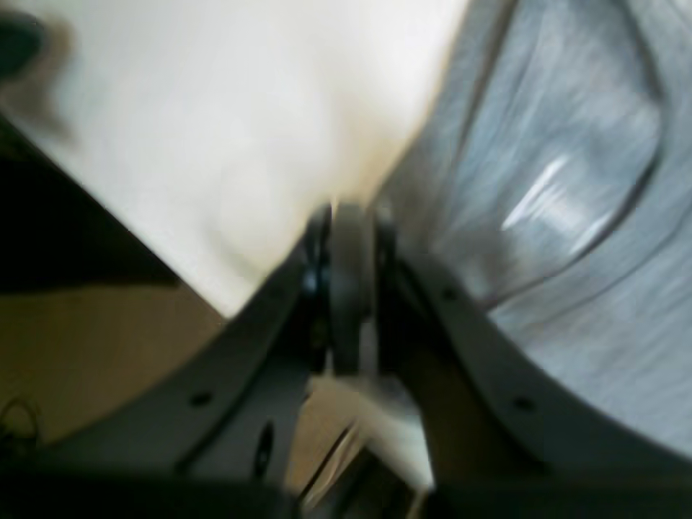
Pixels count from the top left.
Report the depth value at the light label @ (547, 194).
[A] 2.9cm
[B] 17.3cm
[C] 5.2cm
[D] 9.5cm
[B]
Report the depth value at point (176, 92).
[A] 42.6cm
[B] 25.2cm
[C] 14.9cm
[B]
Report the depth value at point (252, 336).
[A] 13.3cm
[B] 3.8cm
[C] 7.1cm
[C]
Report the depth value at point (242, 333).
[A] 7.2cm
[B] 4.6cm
[A]
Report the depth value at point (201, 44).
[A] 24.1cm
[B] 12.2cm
[A]
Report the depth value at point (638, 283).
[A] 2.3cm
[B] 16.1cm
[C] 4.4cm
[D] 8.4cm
[B]
